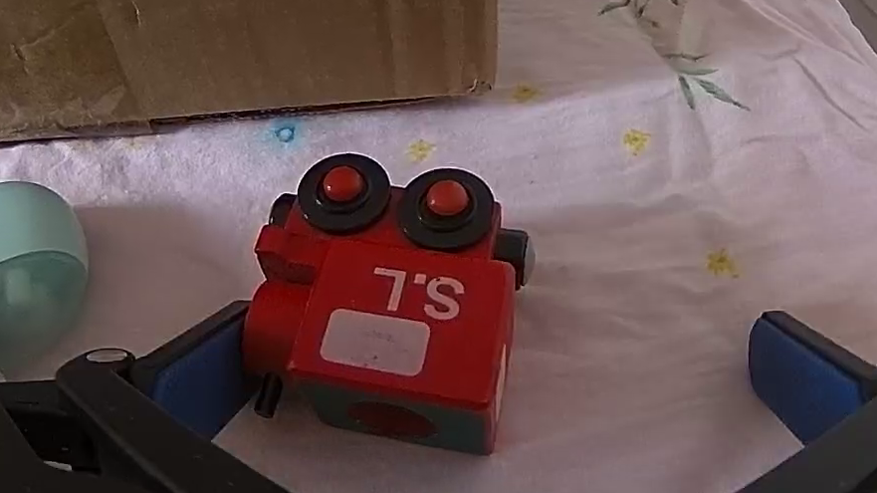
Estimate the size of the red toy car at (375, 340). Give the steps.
Actual size: about 4.8 cm
Edge pixels: (357, 429), (407, 186)
Size in the image = sqrt((407 - 357)^2 + (429 - 186)^2) = 248 px
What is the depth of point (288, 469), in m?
0.131
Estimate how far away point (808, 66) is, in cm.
20.8
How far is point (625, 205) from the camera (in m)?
0.177
